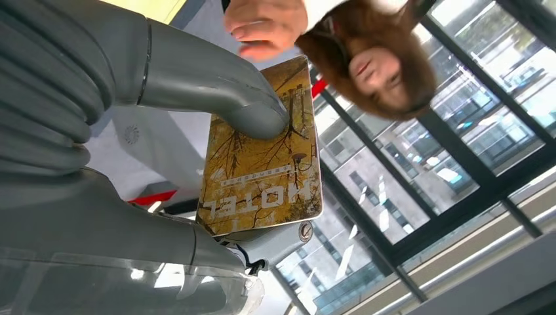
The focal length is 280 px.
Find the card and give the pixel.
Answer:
(265, 157)

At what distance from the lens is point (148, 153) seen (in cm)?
131.1
